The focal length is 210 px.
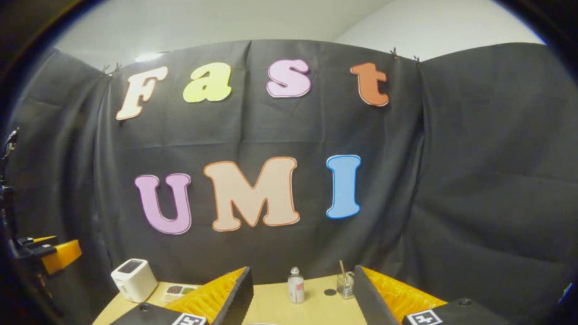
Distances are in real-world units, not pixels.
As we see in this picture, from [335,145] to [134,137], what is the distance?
1010 millimetres

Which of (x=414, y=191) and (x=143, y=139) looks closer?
(x=143, y=139)

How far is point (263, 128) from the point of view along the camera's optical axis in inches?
35.65

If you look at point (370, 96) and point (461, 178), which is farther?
point (370, 96)

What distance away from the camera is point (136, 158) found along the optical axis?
745mm

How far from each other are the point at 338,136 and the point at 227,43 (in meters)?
0.92

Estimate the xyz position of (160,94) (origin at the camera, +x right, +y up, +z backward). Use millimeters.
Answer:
(-662, 422, -831)

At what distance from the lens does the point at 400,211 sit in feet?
3.37

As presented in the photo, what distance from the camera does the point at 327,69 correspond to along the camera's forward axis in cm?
107.8

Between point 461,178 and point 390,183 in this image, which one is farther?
point 390,183

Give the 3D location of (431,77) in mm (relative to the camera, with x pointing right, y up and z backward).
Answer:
(1008, 765, -1076)

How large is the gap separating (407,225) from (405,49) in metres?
1.64

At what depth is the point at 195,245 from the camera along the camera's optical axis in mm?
748

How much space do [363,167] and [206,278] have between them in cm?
100.7

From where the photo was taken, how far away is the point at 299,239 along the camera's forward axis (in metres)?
0.85

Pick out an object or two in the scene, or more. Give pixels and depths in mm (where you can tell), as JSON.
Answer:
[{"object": "small bottle", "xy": [295, 286], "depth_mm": 623}, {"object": "white appliance", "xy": [134, 279]}, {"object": "glass", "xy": [345, 283]}]

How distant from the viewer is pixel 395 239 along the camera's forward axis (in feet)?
3.23

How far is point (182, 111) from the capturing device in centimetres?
83.8
